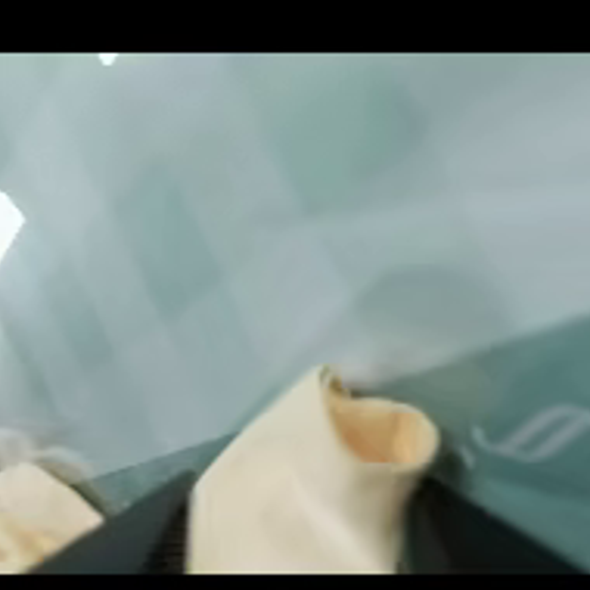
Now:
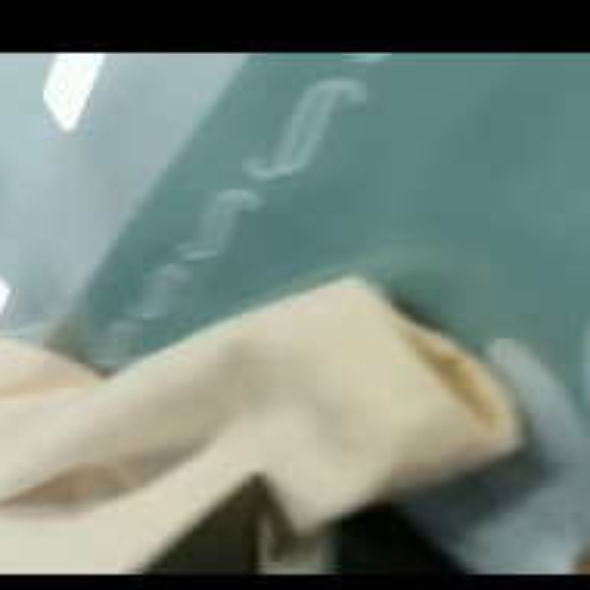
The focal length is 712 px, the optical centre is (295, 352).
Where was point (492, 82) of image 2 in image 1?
out of view
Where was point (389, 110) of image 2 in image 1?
out of view
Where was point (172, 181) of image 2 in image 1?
[461, 371]
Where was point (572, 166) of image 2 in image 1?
out of view
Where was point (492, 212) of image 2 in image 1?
out of view
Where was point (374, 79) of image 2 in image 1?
out of view
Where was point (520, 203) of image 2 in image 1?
out of view
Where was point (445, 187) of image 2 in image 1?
out of view
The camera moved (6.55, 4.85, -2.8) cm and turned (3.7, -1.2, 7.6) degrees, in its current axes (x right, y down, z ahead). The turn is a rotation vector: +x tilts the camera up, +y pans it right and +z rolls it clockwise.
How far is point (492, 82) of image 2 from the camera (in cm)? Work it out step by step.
In image 1: out of view, so can't triangulate
Depth ≈ 10.9 cm
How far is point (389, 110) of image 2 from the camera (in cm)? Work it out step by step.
In image 1: out of view, so can't triangulate
Depth ≈ 12.3 cm
